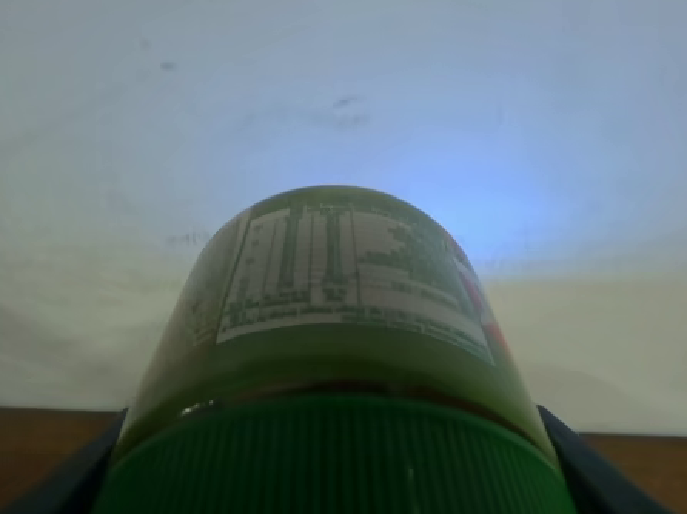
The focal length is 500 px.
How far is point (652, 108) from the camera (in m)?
0.170
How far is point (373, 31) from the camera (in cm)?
17.3
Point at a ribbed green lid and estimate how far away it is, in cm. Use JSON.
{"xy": [333, 462], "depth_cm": 5.4}
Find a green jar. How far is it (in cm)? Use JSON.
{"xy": [333, 316], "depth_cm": 7.1}
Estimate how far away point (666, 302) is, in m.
0.214
